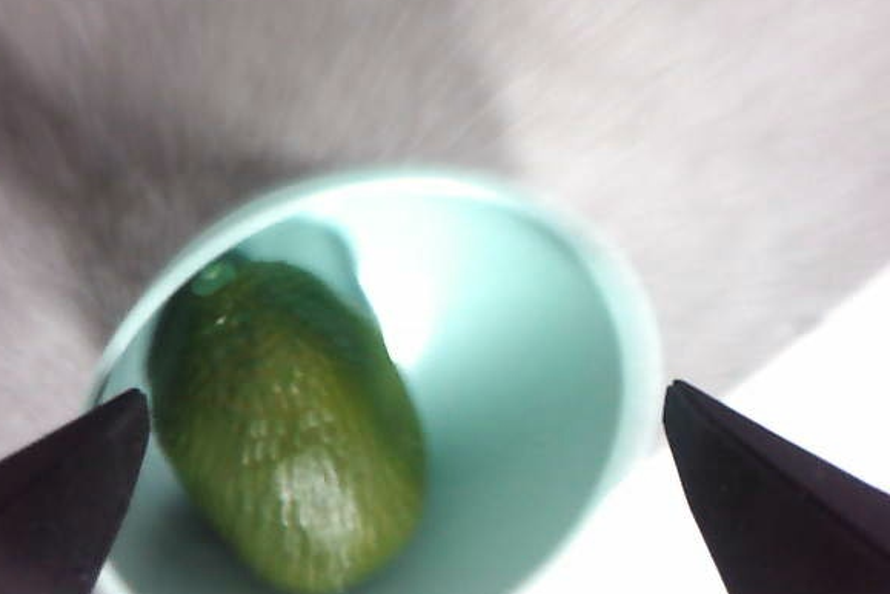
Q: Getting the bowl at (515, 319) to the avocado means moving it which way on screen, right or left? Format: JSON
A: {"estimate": "left"}
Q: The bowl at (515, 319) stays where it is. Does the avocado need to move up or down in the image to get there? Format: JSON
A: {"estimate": "up"}
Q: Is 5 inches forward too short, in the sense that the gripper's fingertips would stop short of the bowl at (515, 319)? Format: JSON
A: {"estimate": false}
